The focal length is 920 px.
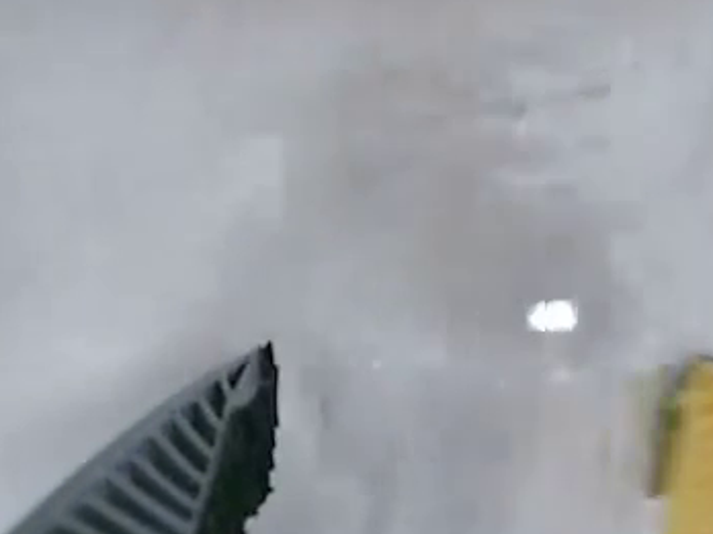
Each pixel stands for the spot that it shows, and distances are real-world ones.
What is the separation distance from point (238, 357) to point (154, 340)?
13 mm

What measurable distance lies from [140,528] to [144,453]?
0.01m

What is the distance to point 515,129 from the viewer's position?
12.5 centimetres

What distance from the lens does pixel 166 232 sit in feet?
0.43

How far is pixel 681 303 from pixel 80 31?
0.09 metres

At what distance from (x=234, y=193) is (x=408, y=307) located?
0.101ft

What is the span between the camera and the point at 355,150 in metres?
0.13

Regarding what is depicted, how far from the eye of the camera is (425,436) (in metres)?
0.15

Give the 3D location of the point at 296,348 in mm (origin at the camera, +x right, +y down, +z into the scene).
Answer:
(-9, 12, 139)

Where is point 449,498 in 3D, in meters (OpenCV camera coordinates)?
(0.015, 0.037, 0.151)

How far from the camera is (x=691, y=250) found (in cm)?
13.3

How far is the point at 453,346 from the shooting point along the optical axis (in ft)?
0.46

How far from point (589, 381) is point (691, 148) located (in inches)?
1.52

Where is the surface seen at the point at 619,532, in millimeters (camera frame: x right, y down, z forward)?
(43, 44, 154)

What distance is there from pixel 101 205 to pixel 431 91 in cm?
4.8

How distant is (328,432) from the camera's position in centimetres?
14.6

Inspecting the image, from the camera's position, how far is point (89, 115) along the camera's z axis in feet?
0.41

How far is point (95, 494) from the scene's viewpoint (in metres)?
0.10
